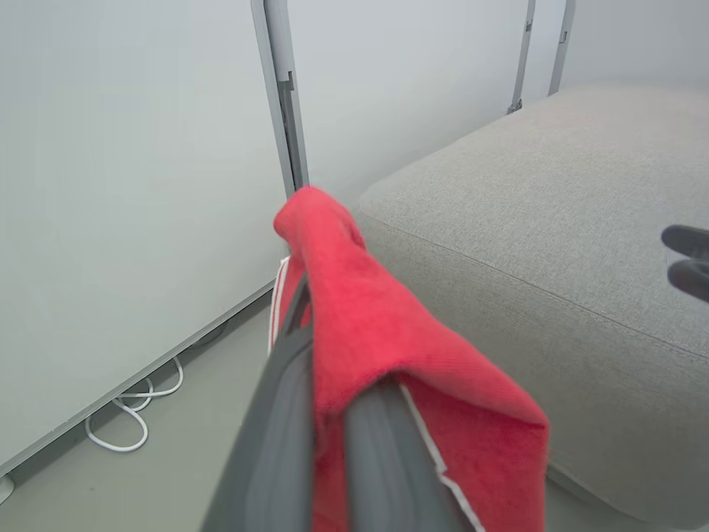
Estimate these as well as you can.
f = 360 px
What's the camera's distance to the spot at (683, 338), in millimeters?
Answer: It's about 320 mm away.
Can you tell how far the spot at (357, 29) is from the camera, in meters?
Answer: Estimated at 0.750 m.
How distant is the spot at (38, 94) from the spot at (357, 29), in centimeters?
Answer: Looks like 60.4 cm.
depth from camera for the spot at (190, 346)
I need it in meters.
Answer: Approximately 0.796 m.
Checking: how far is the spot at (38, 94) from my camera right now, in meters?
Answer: The spot at (38, 94) sits about 0.410 m away.
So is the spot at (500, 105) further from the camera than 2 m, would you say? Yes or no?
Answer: No.
